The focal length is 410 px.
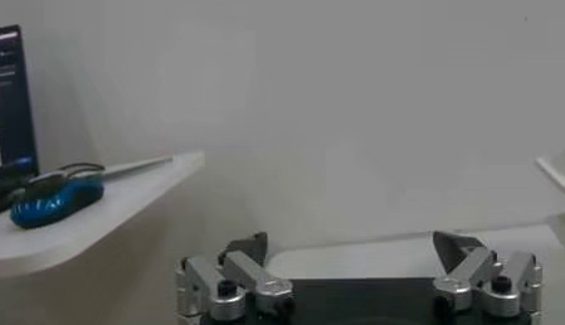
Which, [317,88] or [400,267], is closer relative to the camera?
[400,267]

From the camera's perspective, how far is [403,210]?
68.5 centimetres

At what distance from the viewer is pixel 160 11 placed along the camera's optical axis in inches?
27.80

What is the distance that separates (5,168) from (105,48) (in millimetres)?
245

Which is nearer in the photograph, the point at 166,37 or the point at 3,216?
the point at 3,216

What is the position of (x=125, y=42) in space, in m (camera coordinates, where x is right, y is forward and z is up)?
(-0.269, 0.735, 0.207)

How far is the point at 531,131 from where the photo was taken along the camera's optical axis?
1.967 feet

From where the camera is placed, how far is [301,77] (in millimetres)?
672

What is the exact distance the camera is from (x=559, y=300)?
45.0 centimetres

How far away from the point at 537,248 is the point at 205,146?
0.555 m

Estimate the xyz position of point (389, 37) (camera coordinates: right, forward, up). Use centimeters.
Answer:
(16.7, 62.1, 19.4)

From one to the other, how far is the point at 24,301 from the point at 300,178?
66.1cm

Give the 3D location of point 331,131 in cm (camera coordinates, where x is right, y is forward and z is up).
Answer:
(8.3, 68.2, 5.1)

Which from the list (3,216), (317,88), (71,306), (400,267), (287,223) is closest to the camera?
(3,216)

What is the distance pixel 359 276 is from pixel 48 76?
0.651 m

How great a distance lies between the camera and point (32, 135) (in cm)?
68.6

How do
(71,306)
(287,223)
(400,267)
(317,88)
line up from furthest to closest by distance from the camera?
1. (71,306)
2. (287,223)
3. (317,88)
4. (400,267)

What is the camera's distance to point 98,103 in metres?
0.777

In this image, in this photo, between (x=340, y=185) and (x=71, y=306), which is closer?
(x=340, y=185)

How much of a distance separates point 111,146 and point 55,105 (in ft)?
0.419

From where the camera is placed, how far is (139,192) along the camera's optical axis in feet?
1.587

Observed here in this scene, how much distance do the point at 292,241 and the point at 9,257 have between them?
470mm

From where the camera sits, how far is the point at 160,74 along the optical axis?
28.88 inches
